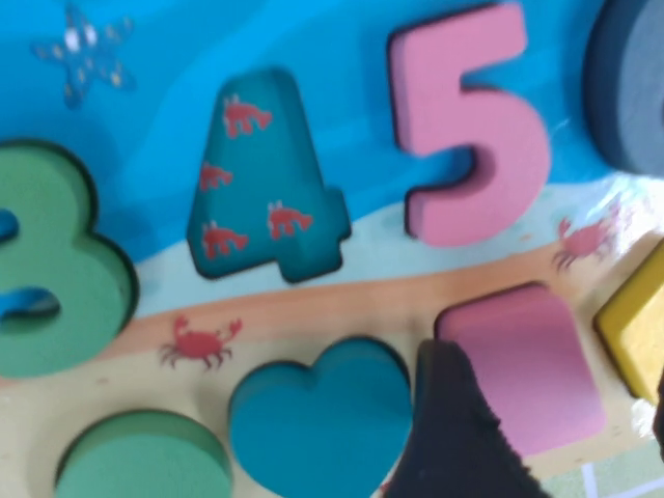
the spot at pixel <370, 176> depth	120 mm
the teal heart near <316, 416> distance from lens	123 mm
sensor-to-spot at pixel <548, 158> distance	117 mm
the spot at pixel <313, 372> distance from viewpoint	125 mm
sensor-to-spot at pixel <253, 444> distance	123 mm
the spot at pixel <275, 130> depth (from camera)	119 mm
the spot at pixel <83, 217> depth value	111 mm
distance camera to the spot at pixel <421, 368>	104 mm
